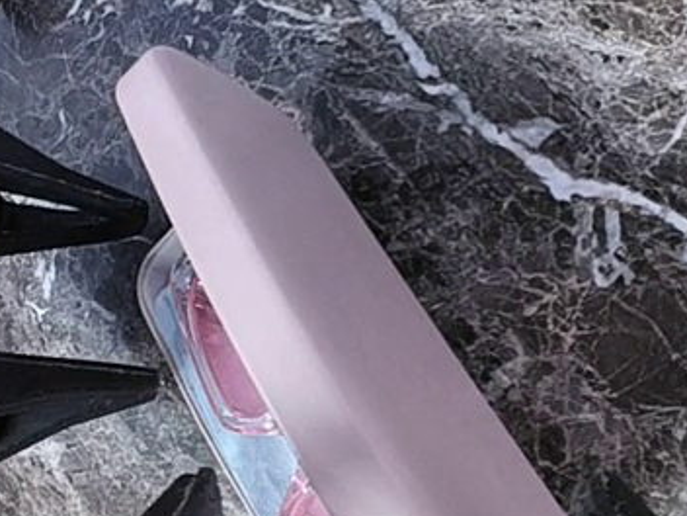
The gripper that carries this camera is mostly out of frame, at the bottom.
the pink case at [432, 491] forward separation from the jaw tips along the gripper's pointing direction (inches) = 0.3
